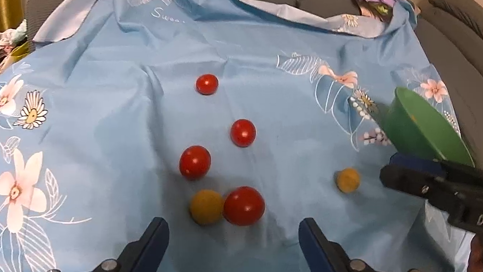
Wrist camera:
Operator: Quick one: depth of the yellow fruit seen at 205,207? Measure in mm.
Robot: 157 mm
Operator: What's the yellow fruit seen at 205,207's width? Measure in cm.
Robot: 2.5 cm
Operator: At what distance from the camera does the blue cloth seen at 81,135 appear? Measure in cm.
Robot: 18.4 cm
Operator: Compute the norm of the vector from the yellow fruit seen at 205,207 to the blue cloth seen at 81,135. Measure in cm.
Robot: 15.6 cm
